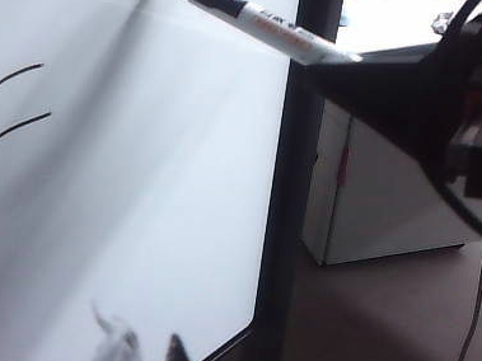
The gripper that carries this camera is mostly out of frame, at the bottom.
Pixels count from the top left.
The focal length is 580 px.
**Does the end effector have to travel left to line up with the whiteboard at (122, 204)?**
yes

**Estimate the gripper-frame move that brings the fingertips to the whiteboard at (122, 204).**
left 1.8 inches, then down 5.8 inches, then forward 9.4 inches

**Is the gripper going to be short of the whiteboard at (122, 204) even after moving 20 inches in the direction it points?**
no

